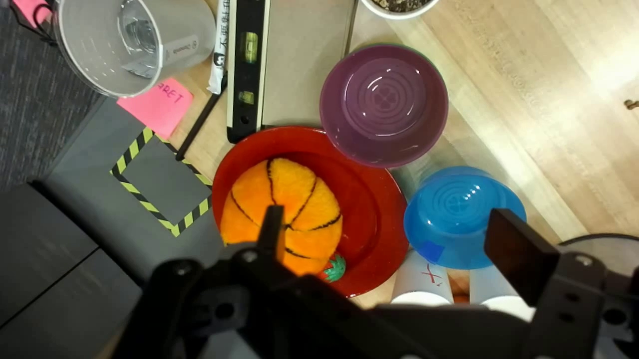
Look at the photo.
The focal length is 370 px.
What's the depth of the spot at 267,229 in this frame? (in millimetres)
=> 131 mm
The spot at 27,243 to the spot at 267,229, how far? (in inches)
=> 98.0 in
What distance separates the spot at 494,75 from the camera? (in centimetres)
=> 35.7 cm
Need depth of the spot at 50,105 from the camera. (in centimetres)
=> 190.4 cm
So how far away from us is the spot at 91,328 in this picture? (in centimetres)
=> 202.3 cm
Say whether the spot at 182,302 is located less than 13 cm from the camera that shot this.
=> yes
